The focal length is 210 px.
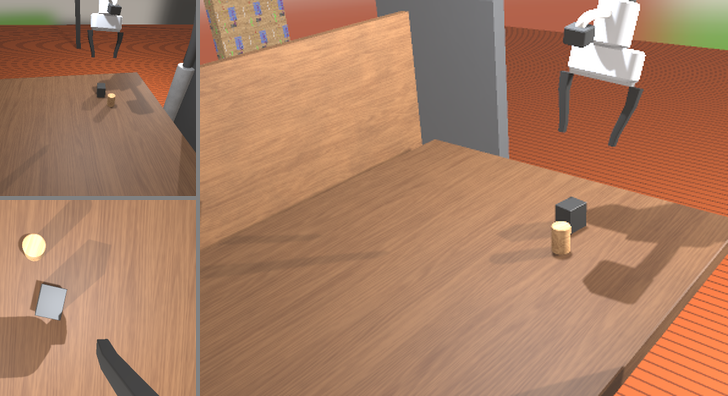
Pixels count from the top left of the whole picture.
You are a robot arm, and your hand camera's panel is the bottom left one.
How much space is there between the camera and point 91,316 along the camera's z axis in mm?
316

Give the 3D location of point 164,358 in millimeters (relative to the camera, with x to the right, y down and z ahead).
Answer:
(100, 92, 352)

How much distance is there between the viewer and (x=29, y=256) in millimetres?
246

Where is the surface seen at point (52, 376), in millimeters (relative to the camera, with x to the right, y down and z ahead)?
(-67, 114, 304)

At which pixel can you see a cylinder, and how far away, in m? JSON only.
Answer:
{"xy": [34, 247], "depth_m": 0.246}

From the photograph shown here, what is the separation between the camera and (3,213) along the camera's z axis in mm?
273

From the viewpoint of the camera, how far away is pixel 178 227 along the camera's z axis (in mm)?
347

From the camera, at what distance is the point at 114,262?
1.055 feet

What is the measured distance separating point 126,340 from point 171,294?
10.1cm

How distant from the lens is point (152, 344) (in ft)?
1.13

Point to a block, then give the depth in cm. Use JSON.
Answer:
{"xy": [50, 302], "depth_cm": 25.5}

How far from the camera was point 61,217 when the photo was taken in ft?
0.97

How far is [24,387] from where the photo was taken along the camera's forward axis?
293 mm
